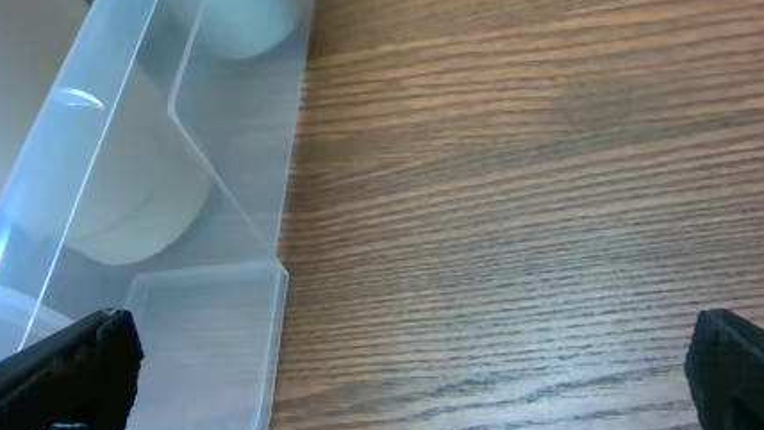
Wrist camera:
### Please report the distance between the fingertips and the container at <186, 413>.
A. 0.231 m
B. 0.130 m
B

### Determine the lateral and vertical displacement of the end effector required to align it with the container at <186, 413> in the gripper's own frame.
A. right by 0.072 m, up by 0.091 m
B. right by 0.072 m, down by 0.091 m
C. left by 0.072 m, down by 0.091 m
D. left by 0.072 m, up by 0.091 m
C

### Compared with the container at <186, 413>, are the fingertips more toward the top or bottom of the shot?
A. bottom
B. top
B

